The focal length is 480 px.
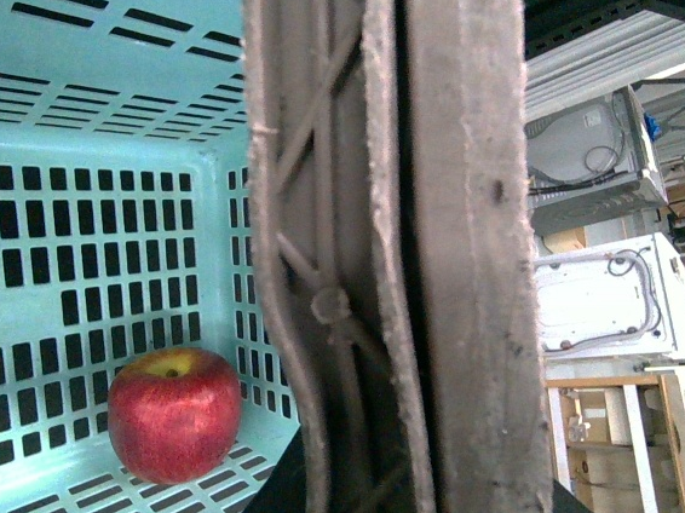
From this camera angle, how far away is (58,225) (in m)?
0.29

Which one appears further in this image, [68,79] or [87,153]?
[87,153]

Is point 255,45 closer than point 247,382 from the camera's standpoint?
Yes

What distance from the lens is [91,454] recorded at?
30.3 centimetres

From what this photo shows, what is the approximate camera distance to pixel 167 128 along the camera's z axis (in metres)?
0.29

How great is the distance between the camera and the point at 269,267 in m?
0.08

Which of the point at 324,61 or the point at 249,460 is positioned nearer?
the point at 324,61

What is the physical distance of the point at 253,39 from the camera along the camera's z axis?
0.08 meters

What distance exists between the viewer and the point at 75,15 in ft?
0.57

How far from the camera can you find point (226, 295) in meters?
0.35

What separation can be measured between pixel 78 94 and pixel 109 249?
0.10m

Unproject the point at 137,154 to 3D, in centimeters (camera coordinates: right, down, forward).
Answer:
(-13.2, -6.6, 31.3)

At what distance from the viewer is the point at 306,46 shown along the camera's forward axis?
0.08m

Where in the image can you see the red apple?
(174,411)

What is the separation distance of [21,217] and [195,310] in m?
0.12

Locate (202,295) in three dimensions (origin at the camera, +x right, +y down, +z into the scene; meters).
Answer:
(-0.100, 0.028, 0.346)

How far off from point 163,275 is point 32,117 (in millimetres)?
121
